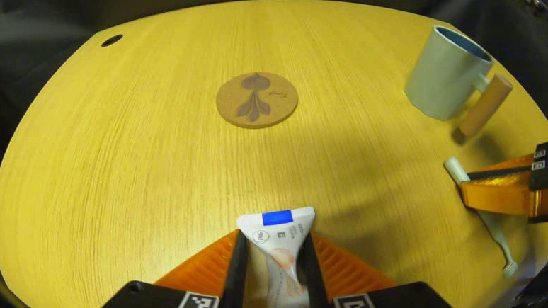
**Question:** To tow the cup toward the nearer side edge of the picture, do you pull it right?
**Answer:** Yes.

**Question:** If the photo were rotated a quarter turn clockwise, would the cup end up nearer the top or bottom?
**Answer:** Bottom.

